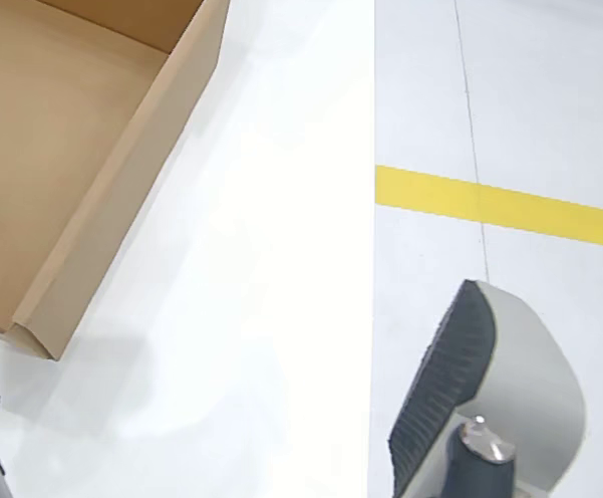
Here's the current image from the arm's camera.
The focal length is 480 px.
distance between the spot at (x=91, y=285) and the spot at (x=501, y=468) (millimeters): 186
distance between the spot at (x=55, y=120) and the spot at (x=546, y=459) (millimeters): 262
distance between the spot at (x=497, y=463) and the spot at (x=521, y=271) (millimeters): 874
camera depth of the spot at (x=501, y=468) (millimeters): 76
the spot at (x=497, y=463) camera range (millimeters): 76
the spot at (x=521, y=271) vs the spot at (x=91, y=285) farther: spot at (x=521, y=271)
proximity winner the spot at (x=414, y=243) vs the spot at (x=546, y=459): spot at (x=546, y=459)
